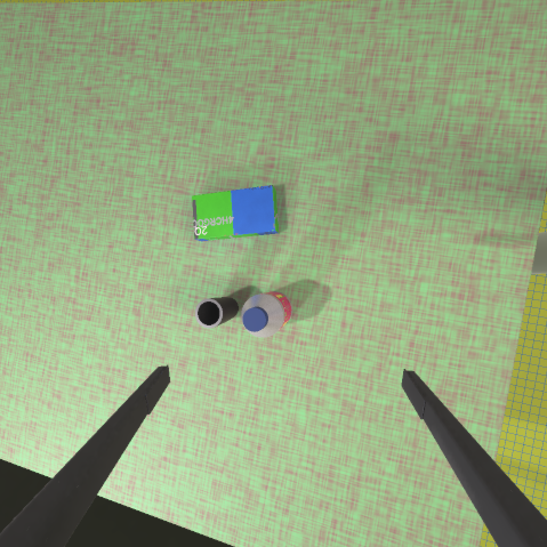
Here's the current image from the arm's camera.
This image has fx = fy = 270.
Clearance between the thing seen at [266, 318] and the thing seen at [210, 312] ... 3.1 cm
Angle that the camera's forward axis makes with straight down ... 13 degrees
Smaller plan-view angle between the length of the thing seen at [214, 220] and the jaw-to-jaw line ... 5 degrees
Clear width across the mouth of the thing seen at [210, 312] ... 3.5 cm
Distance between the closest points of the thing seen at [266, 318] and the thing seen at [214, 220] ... 9.6 cm
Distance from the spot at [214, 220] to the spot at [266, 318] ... 20.3 cm
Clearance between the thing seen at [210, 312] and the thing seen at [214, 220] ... 9.9 cm
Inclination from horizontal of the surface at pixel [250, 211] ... 0 degrees
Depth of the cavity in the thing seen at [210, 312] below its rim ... 7.1 cm
